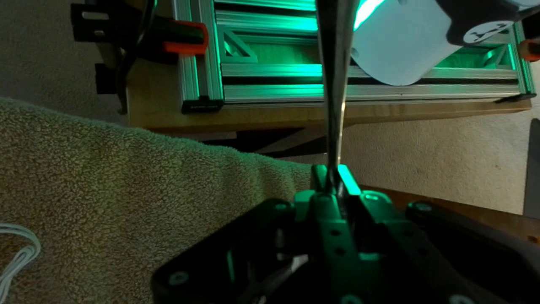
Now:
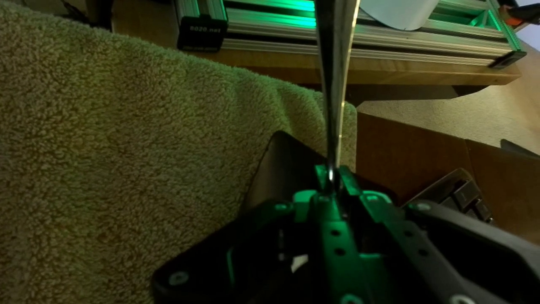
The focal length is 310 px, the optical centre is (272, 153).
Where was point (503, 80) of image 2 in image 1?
[510, 111]
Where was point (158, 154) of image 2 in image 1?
[155, 240]
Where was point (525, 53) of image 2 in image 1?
[534, 94]
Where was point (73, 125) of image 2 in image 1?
[94, 223]
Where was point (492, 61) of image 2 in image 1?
[498, 99]
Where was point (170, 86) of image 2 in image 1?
[167, 181]
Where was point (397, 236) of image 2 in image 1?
on the gripper
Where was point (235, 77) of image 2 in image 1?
[223, 162]
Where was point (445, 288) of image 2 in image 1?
on the gripper
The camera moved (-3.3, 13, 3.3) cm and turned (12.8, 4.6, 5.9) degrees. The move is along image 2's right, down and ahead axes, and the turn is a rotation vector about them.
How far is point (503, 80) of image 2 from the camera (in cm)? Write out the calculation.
In image 1: (510, 111)
Lens distortion: small
With the camera's turn undone = (510, 111) rotated by (-12.8, -4.6, -5.9) degrees = (468, 159)
Disparity in y = 159 - 80 = 79 px
Pixels from centre = 159 - 153 = 6 px
Depth = (focal length * move down - pixels from centre * move ahead) / disparity = (310 * 13 - 6 * 3.3) / 79 = (4030 - 19.8) / 79 = 4010.2 / 79 = 50.8 cm
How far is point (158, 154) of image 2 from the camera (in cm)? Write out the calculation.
In image 1: (155, 240)
Lens distortion: small
With the camera's turn undone = (155, 240) rotated by (-12.8, -4.6, -5.9) degrees = (127, 341)
Disparity in y = 341 - 154 = 187 px
Pixels from centre = 341 - 153 = 188 px
Depth = (focal length * move down - pixels from centre * move ahead) / disparity = (310 * 13 - 188 * 3.3) / 187 = (4030 - 620.4) / 187 = 3409.6 / 187 = 18.2 cm
